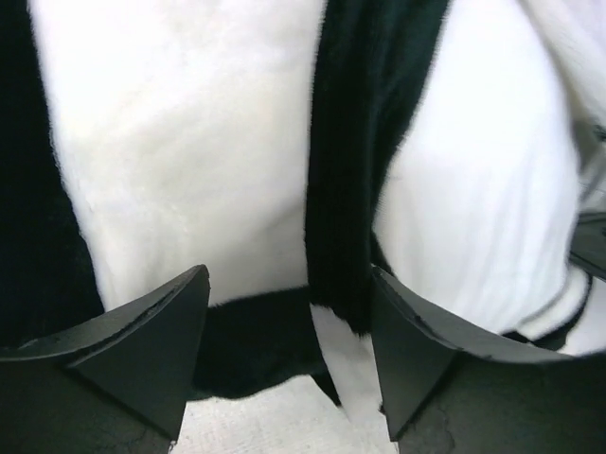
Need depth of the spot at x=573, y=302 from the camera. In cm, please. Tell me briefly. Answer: The range from the camera to the spot at x=573, y=302 is 22.2 cm.
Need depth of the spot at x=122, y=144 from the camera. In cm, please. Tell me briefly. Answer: The range from the camera to the spot at x=122, y=144 is 14.5 cm.
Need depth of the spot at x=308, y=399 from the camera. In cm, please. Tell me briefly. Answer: The range from the camera to the spot at x=308, y=399 is 34.8 cm.
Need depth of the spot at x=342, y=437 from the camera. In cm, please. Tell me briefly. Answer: The range from the camera to the spot at x=342, y=437 is 35.4 cm.
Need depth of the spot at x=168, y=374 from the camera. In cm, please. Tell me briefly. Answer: The range from the camera to the spot at x=168, y=374 is 10.4 cm.
